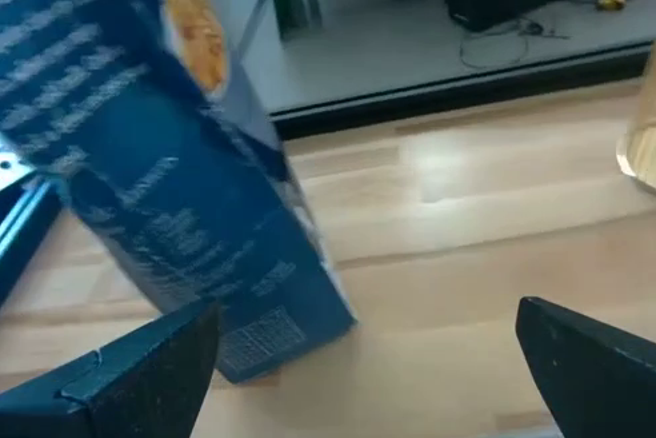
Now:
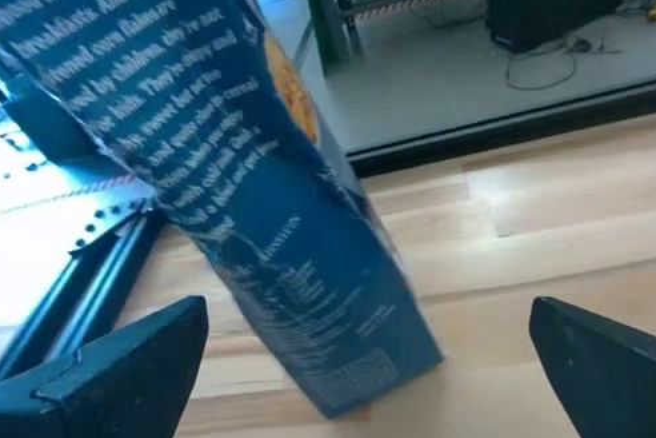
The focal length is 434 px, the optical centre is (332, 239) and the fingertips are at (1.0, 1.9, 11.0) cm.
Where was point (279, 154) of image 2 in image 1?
[152, 82]
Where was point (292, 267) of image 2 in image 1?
[166, 213]
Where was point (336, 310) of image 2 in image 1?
[224, 265]
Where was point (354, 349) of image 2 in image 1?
[251, 308]
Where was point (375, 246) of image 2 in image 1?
[271, 197]
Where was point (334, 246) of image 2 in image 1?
[219, 193]
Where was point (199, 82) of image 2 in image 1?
out of view
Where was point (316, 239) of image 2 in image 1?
[197, 183]
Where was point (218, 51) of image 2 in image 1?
out of view
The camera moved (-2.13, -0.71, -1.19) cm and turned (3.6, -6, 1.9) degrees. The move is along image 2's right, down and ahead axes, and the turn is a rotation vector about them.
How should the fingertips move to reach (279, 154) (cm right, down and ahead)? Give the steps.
Match in image 1: (152, 82)
Lens distortion: small
With the camera's turn undone = (152, 82) rotated by (-3.6, 6, -1.9) degrees = (202, 122)
Disparity in x = 202 − 279 = -77 px
Pixels from centre = 202 − 332 = -130 px
Depth = (focal length × move right − pixels from centre × move ahead) / disparity = (434 × (-2.13) − (-130) × (-1.19)) / (-77) = (-924.42 − 154.7) / (-77) = -1079.12 / (-77) = 14.0 cm
Right of the camera = (x − centre x) × depth / focal length = (279 − 332) × 14.0 / 434 = -1.7 cm
Down from the camera = (y − centre y) × depth / focal length = (154 − 239) × 14.0 / 434 = -2.7 cm
Offset = (right, down, depth) − fingertips = (-1.7, -2.7, 14.0) − (1.0, 1.9, 11.0) = (-2.7, -4.6, 3.0) cm
Between the fingers? no
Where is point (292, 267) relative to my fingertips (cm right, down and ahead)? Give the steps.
Match in image 1: (166, 213)
Lens distortion: small
With the camera's turn undone = (166, 213) rotated by (-3.6, 6, -1.9) degrees = (216, 245)
Disparity in x = 216 − 292 = -76 px
Pixels from centre = 216 − 332 = -116 px
Depth = (focal length × move right − pixels from centre × move ahead) / disparity = (434 × (-2.13) − (-116) × (-1.19)) / (-76) = (-924.42 − 138.04) / (-76) = -1062.46 / (-76) = 14.0 cm
Right of the camera = (x − centre x) × depth / focal length = (292 − 332) × 14.0 / 434 = -1.3 cm
Down from the camera = (y − centre y) × depth / focal length = (267 − 239) × 14.0 / 434 = 0.9 cm
Offset = (right, down, depth) − fingertips = (-1.3, 0.9, 14.0) − (1.0, 1.9, 11.0) = (-2.3, -1.0, 3.0) cm
Between the fingers? no
